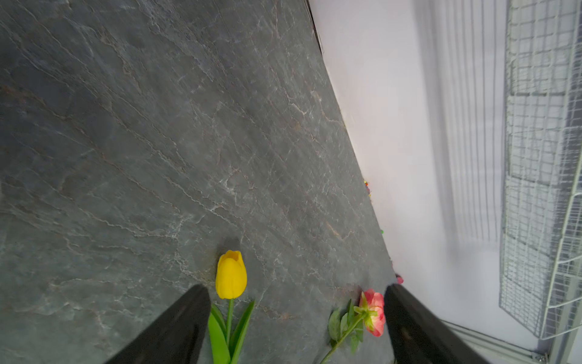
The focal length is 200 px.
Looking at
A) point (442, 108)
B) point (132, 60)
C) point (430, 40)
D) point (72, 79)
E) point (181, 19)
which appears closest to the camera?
point (72, 79)

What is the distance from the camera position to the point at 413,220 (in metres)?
0.585

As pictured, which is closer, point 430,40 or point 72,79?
point 72,79

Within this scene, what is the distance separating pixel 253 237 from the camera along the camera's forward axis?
27.3 centimetres

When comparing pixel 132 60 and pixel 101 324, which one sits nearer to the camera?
pixel 101 324

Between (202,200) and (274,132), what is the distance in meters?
0.141

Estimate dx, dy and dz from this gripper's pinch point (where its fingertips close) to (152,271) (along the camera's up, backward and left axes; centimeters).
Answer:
(-2.9, -9.2, 13.1)

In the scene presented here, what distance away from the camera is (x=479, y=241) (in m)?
0.522

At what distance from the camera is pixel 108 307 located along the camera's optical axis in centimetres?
16.5

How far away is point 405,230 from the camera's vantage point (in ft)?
2.042

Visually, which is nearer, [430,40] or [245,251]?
[245,251]

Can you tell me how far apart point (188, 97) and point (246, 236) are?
0.167 metres

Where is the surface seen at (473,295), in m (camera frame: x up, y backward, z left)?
(-0.339, -0.636, -0.561)

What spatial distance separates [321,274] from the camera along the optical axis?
388 millimetres

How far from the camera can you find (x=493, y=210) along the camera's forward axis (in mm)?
460

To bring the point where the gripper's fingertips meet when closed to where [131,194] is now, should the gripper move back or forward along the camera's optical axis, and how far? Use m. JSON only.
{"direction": "forward", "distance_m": 0.083}

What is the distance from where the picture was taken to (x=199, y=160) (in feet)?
0.732

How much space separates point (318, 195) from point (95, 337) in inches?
12.52

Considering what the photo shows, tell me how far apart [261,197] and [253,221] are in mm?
32

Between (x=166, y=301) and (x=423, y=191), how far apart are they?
1.834 feet

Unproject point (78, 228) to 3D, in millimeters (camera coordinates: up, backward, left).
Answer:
(-35, -154, 163)

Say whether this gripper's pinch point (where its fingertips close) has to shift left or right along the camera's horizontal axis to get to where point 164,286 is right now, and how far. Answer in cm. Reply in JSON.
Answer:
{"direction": "left", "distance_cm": 12.4}

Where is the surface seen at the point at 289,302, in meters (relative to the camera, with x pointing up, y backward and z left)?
(-0.180, -0.320, 0.006)

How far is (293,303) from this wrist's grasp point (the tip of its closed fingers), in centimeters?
26.9

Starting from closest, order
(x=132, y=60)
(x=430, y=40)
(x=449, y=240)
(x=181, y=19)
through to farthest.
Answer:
(x=132, y=60) → (x=181, y=19) → (x=430, y=40) → (x=449, y=240)

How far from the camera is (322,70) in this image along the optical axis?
16.27 inches

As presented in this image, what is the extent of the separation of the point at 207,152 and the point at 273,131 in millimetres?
109
